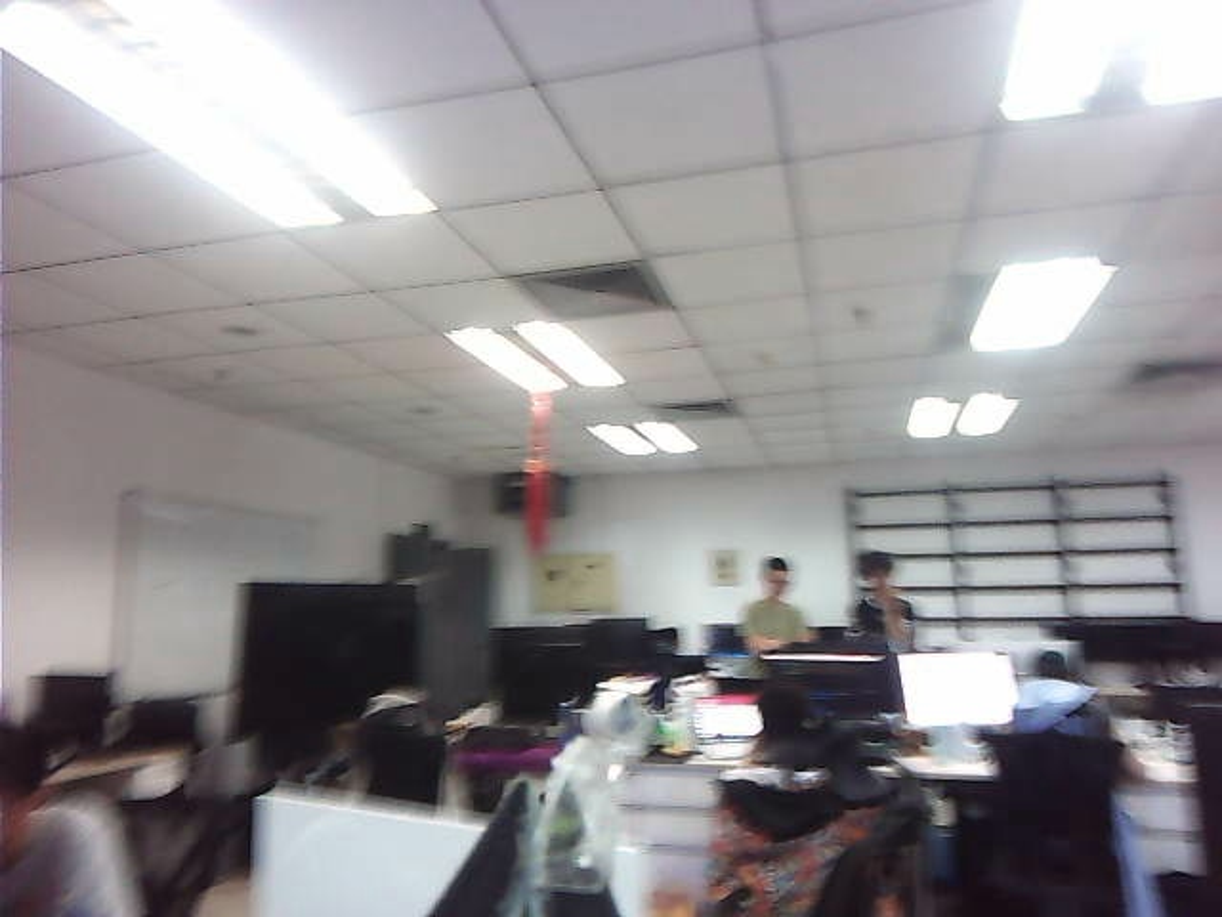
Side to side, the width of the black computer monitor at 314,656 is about 0.895m.
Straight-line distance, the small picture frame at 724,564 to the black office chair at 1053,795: 4.245m.
